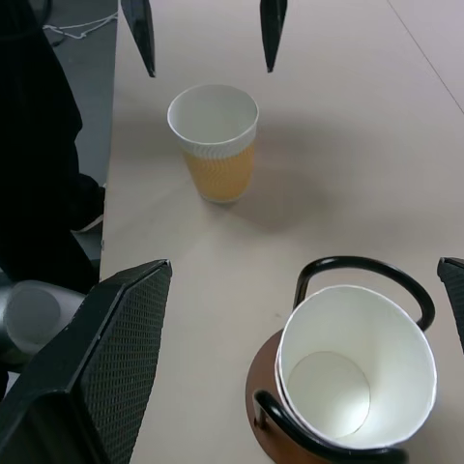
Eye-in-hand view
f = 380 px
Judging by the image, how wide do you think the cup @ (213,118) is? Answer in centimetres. 6.1cm.
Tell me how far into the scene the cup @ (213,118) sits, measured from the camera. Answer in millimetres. 327mm.
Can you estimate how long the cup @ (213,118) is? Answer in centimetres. 9.6cm.
